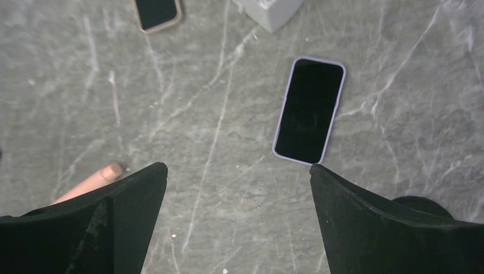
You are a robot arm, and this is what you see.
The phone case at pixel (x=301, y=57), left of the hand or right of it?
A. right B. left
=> A
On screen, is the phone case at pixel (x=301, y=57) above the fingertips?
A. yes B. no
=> A
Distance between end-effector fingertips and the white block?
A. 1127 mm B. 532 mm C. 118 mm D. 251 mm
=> D
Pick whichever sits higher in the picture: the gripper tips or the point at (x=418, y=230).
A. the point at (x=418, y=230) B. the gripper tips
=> B
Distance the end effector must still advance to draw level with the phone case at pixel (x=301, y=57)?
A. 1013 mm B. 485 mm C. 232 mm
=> C
